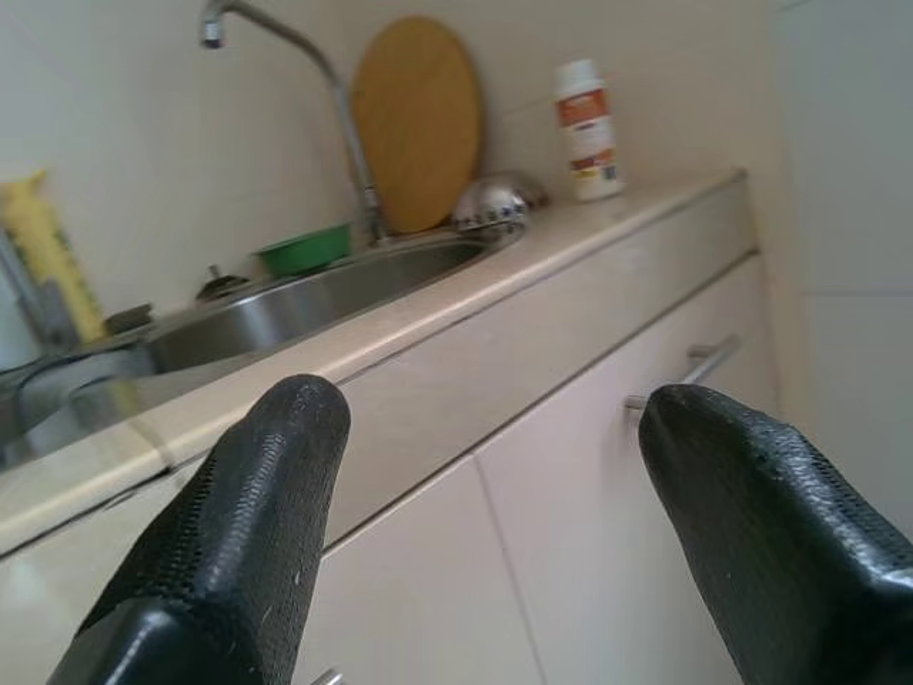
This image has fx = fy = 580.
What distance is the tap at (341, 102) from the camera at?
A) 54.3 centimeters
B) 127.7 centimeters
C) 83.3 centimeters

C)

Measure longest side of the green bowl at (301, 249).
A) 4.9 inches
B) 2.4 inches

A)

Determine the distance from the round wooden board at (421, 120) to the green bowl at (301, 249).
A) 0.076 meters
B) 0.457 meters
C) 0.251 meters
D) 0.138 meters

C)

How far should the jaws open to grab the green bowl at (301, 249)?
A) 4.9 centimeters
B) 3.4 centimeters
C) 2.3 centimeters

A)

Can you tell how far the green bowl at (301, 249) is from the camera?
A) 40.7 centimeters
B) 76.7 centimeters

B)

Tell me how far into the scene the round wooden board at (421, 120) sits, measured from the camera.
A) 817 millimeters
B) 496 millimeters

A)

